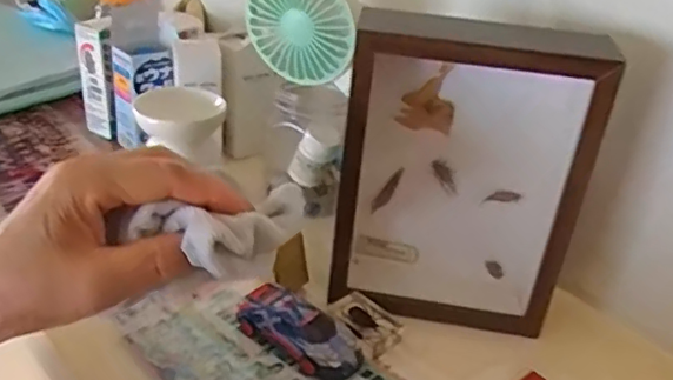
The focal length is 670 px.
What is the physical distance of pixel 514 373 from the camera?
42.0 cm

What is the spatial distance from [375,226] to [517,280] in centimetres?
10.4

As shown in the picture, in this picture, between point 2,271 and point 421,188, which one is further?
point 421,188

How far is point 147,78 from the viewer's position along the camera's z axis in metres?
0.578

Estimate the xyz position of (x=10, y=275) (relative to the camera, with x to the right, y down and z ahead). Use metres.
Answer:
(-0.140, 0.037, 0.282)

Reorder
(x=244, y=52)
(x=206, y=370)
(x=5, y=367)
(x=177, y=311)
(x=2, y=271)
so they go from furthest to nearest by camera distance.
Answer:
1. (x=5, y=367)
2. (x=244, y=52)
3. (x=177, y=311)
4. (x=206, y=370)
5. (x=2, y=271)

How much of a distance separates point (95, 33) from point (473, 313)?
40.5 cm

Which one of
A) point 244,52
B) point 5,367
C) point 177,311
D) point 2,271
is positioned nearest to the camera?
point 2,271

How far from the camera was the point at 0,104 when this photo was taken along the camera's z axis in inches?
25.68

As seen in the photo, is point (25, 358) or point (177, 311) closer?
point (177, 311)

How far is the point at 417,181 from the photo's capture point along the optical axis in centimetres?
44.0

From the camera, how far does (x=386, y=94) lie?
0.420 m

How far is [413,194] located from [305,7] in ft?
0.498

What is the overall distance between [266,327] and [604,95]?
235 mm

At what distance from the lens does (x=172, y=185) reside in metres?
0.301

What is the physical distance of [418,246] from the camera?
467 millimetres

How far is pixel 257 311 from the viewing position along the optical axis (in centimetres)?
41.7

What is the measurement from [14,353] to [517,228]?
0.614 m

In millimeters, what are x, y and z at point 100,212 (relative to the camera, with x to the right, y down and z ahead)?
(-103, 10, 290)

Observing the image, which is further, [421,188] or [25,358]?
[25,358]

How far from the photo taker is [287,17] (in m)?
0.477

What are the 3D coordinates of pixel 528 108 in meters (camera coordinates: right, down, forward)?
(0.115, -0.049, 0.404)

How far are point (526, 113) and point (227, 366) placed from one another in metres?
0.236
